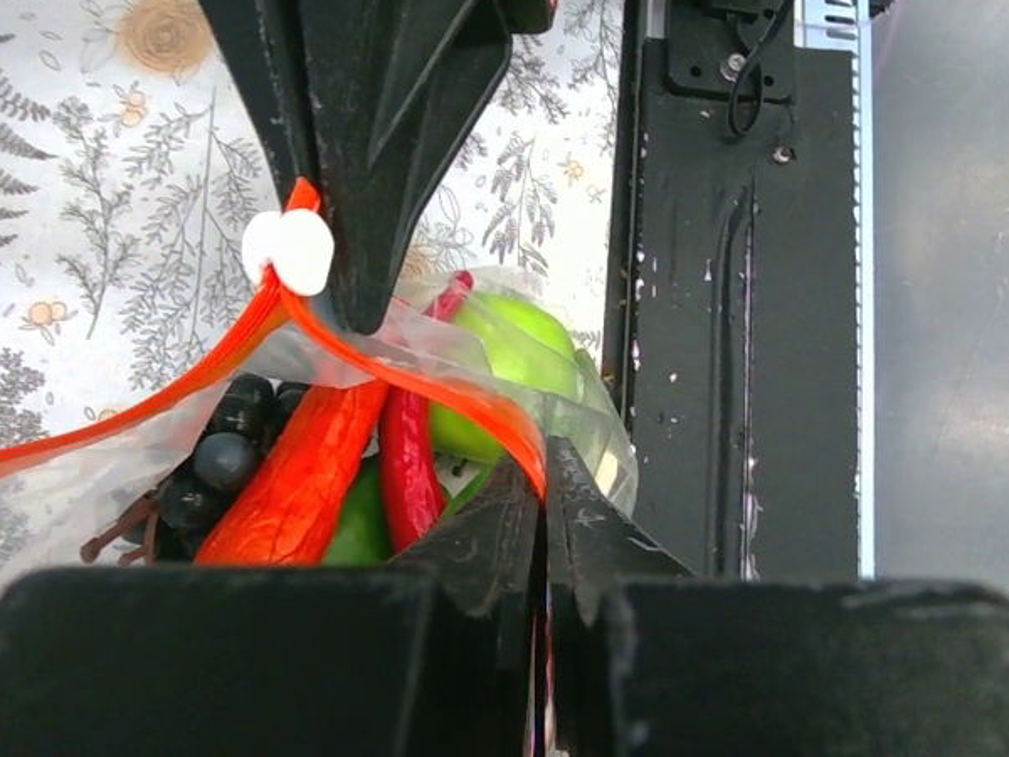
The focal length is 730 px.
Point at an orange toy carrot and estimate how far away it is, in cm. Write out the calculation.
Location: (298, 473)
Edges: (268, 456), (342, 507)
Apparent size = √((342 - 268)² + (507 - 456)²) = 90 px
Real size ≈ 2.8 cm
Distance = focal length · real size / apparent size = 730 · 2.8 / 90 = 22.7 cm
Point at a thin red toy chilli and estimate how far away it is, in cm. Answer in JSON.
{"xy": [411, 438], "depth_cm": 24.4}
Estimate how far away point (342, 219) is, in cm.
14.1
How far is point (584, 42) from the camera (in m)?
0.39
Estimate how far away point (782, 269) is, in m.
0.38
